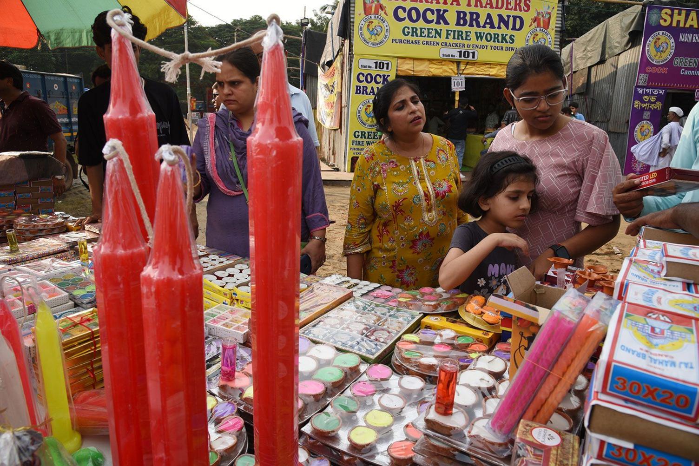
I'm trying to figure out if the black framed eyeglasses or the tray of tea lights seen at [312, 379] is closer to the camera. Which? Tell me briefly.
Closer: the tray of tea lights
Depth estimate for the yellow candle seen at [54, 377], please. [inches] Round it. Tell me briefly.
The yellow candle seen at [54, 377] sits about 26 inches away.
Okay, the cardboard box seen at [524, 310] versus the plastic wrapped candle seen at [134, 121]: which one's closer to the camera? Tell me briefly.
the plastic wrapped candle
